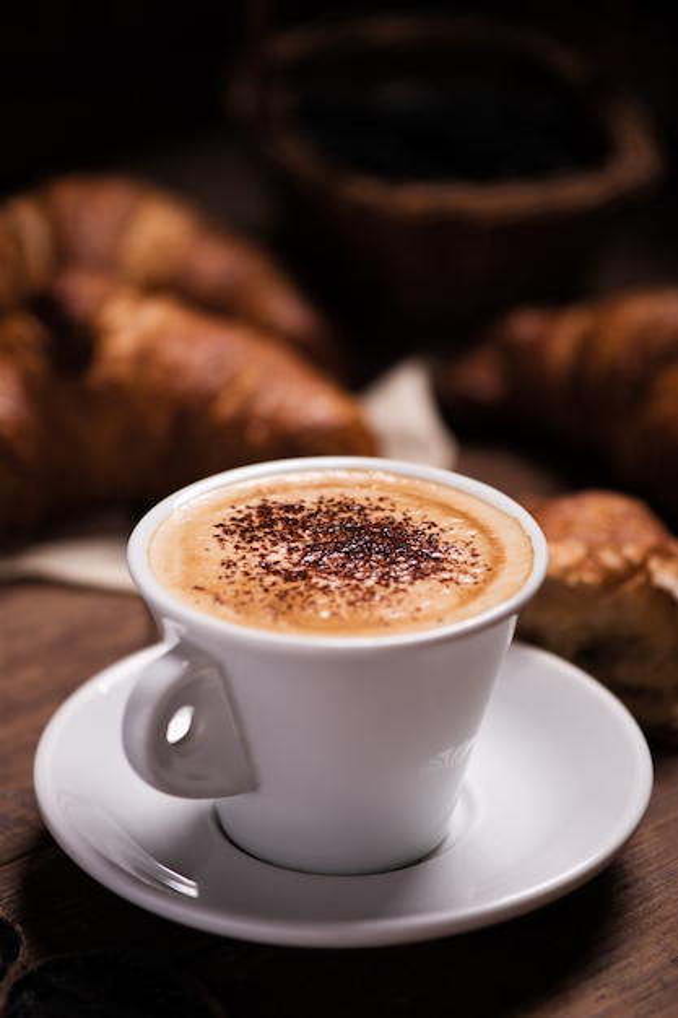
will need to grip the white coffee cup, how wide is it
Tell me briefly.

9.1 cm, roughly.

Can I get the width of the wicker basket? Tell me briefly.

Close to 16.3 cm.

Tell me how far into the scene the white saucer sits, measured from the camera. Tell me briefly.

Roughly 46.5 cm.

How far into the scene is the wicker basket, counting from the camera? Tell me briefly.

Depth: 81.8 cm.

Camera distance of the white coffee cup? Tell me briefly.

Approximately 45.2 cm.

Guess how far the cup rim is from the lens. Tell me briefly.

43.9 cm from the camera.

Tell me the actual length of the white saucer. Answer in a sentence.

My estimate is 13.6 cm.

